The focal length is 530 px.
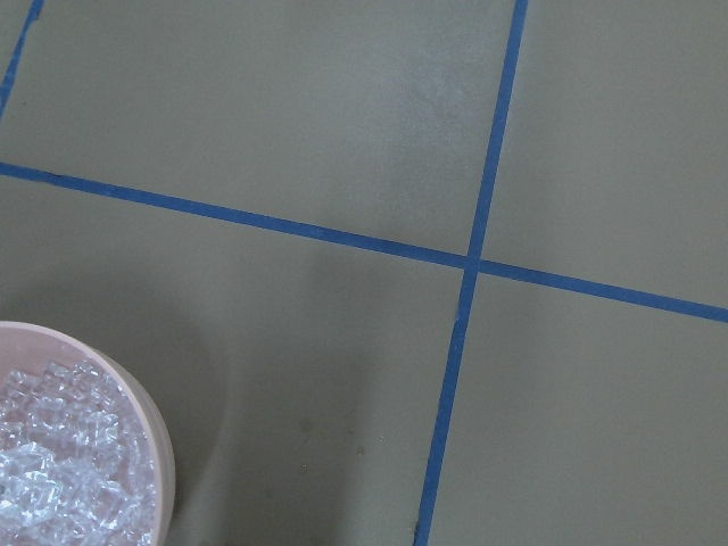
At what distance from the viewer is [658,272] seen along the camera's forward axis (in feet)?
1.292

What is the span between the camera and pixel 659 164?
40.9 centimetres

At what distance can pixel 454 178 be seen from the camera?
16.17 inches

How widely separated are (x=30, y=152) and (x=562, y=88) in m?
0.432

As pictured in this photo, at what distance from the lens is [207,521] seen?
370 mm

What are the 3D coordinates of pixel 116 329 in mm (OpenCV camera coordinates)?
(-187, 44, 396)

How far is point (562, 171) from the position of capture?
41.0 cm

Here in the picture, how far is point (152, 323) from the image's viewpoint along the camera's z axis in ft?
1.299

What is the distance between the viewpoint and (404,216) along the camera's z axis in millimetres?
406

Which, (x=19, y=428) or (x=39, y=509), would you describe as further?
(x=19, y=428)

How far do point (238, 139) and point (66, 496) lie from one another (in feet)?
0.909

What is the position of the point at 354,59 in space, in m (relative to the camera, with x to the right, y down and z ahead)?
(-0.009, -0.173, 0.431)

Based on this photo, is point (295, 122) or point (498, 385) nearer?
point (498, 385)

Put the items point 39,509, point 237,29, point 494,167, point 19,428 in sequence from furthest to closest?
1. point 237,29
2. point 494,167
3. point 19,428
4. point 39,509

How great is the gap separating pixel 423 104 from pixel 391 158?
53 millimetres

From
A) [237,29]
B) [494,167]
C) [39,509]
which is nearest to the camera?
[39,509]

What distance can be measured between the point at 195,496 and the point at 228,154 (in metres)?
0.258

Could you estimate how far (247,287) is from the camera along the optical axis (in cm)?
39.9

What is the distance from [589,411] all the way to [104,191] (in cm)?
40.4

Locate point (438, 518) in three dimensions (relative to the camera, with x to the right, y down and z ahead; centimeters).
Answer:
(5.1, 17.2, 36.7)

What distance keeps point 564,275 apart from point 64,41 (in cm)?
45.1

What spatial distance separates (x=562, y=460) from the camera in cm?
37.2

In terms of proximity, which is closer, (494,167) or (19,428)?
(19,428)
